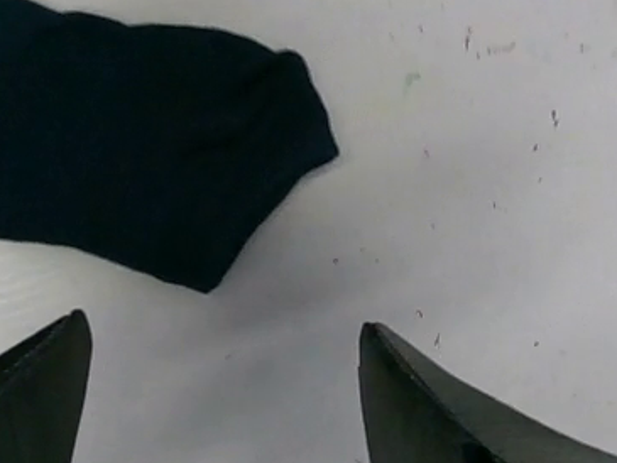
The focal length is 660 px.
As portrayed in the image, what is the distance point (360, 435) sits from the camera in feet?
0.881

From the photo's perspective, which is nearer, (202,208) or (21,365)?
(21,365)

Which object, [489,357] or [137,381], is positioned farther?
[489,357]

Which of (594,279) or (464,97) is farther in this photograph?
(594,279)

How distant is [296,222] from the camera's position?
0.848 ft

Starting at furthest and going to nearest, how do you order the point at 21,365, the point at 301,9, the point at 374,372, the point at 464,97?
the point at 464,97
the point at 301,9
the point at 374,372
the point at 21,365

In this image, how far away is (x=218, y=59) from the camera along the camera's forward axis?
236 mm

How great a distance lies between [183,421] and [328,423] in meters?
0.059

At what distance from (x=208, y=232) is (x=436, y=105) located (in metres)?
0.109

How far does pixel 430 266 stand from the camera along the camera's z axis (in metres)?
0.277

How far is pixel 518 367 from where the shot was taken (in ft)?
0.958

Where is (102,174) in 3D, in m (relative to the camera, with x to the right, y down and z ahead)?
(-0.072, -0.020, 0.226)

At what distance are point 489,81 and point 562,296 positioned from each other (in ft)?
0.323

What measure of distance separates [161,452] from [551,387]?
17.2 centimetres

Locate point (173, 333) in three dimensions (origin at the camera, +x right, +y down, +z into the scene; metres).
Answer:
(-0.051, 0.038, 0.243)

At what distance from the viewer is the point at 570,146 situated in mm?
299

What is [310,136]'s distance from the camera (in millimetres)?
250

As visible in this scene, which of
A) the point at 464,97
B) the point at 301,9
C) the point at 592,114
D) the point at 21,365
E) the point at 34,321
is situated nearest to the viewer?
the point at 21,365

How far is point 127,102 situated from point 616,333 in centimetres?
23.5

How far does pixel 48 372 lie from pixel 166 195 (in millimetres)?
127

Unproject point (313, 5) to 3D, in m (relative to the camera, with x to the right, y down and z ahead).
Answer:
(0.002, -0.087, 0.259)

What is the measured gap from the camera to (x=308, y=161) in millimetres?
251

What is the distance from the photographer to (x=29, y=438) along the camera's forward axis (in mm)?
101
